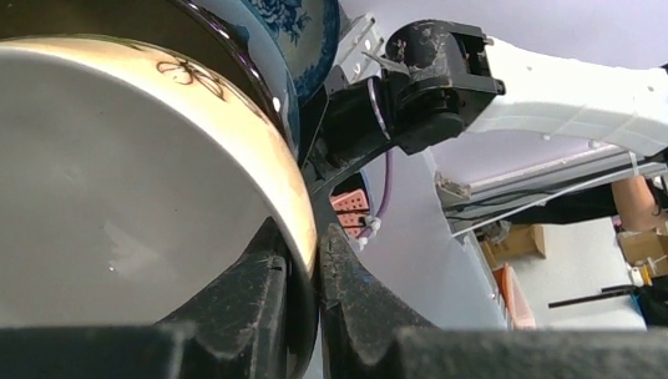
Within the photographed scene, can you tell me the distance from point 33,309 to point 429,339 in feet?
0.490

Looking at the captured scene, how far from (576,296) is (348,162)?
3.051m

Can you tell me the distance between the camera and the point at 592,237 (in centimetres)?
331.6

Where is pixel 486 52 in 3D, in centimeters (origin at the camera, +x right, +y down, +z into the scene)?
(11.7, -10.5, 41.3)

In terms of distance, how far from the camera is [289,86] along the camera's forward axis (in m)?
0.169

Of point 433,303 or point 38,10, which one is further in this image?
point 433,303

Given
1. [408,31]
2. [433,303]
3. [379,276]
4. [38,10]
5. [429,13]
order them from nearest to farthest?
[38,10] < [408,31] < [379,276] < [433,303] < [429,13]

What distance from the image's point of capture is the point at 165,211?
0.491 feet

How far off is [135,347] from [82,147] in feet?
0.391

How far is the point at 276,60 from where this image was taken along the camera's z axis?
16.2cm

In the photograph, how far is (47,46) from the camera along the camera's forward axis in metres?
0.100

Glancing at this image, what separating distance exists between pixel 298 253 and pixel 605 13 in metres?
0.654

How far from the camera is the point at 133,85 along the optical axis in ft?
0.322

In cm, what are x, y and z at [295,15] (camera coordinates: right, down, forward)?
(-2.1, -9.4, 28.9)

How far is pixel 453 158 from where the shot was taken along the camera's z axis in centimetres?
78.4

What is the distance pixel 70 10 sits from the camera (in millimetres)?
141

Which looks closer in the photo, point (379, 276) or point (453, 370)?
point (453, 370)

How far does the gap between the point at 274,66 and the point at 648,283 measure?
3363mm

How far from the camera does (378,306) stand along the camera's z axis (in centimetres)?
8.8

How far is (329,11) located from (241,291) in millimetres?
198

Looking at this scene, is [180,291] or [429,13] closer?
[180,291]

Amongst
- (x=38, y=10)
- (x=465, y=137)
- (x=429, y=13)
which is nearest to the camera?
(x=38, y=10)

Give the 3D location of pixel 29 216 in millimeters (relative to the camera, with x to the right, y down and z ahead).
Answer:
(-84, 7, 144)
